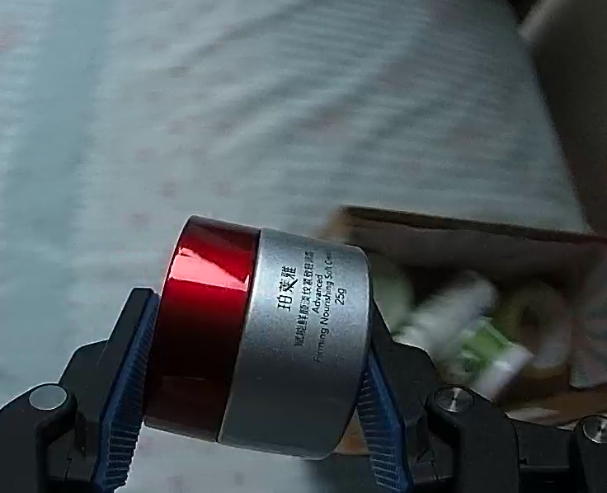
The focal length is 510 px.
The spot at pixel (63, 118) and the spot at pixel (49, 475): which one is nearer to the camera?
A: the spot at pixel (63, 118)
B: the spot at pixel (49, 475)
B
distance the spot at pixel (157, 100) and the spot at pixel (63, 118)
A: 9.5 centimeters
B: 16.8 centimeters
C: 5.4 centimeters
D: 29.8 centimeters
A
Tell me which of the spot at pixel (157, 100) and the spot at pixel (143, 338) is more distant from the lens.
A: the spot at pixel (157, 100)
B: the spot at pixel (143, 338)
A
Could you check if the spot at pixel (55, 119) is closer to the camera than 80 centimeters?
A: Yes
B: No
A
Next, the distance between the spot at pixel (294, 217) and the spot at pixel (49, 475).
A: 85.3 centimeters
B: 172.5 centimeters
C: 348.5 centimeters
D: 42.2 centimeters
D
